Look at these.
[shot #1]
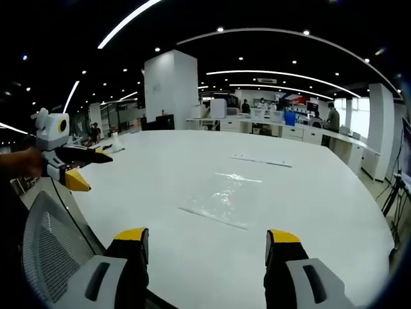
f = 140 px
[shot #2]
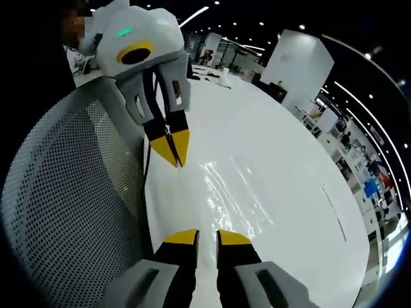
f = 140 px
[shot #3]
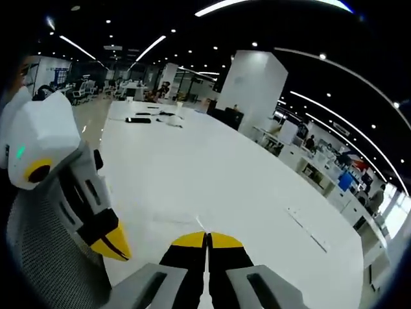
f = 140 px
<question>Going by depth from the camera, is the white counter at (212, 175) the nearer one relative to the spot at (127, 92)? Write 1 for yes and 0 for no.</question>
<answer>1</answer>
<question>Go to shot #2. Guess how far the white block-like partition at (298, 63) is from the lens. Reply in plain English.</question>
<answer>It's 1.526 m away.</answer>
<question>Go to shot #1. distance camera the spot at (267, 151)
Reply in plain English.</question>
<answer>It's about 0.702 m away.</answer>
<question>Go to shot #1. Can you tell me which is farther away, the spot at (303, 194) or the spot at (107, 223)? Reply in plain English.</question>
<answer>That's the spot at (303, 194).</answer>
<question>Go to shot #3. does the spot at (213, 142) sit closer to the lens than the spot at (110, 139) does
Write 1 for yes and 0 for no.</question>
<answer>0</answer>
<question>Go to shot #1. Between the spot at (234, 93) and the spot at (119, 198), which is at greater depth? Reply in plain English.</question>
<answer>The spot at (234, 93) sits farther back.</answer>
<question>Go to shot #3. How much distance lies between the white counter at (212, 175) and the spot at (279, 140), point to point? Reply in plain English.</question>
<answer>I'd say 2.034 m.</answer>
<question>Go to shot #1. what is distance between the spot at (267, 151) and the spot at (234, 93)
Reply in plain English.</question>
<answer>That's roughly 5.209 m.</answer>
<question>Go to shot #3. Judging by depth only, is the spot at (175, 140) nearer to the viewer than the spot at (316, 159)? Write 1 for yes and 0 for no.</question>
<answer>1</answer>
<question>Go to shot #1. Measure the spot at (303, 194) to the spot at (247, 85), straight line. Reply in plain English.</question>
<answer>roughly 5.757 m</answer>
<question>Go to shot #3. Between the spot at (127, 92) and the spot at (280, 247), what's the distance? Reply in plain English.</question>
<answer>They're about 4.874 m apart.</answer>
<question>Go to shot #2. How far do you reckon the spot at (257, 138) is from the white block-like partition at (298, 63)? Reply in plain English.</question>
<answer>Roughly 2.541 m in a straight line.</answer>
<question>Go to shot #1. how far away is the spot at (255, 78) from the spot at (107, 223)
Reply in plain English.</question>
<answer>Best guess: 5.966 m.</answer>
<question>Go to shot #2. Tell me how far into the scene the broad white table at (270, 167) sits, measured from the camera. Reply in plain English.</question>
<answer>That's 0.348 m.</answer>
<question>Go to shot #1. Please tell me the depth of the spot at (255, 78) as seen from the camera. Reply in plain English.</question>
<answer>The depth is 4.455 m.</answer>
